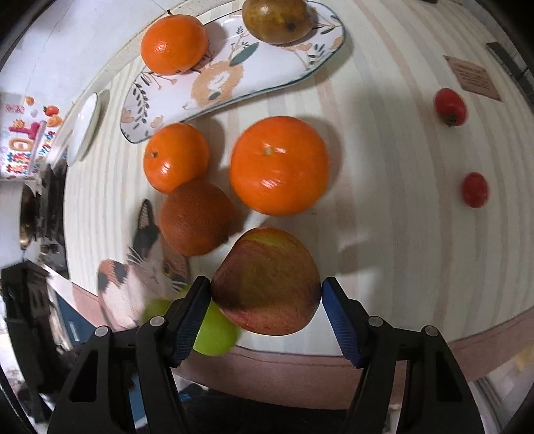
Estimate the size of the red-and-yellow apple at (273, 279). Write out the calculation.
Physical size ≈ 5.6 cm
Edge pixels: (241, 328), (300, 241)
Size in pixels = √((300 − 241)² + (328 − 241)²) = 105 px
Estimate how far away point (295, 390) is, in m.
0.151
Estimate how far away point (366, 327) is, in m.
0.067
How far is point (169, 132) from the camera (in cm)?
13.9
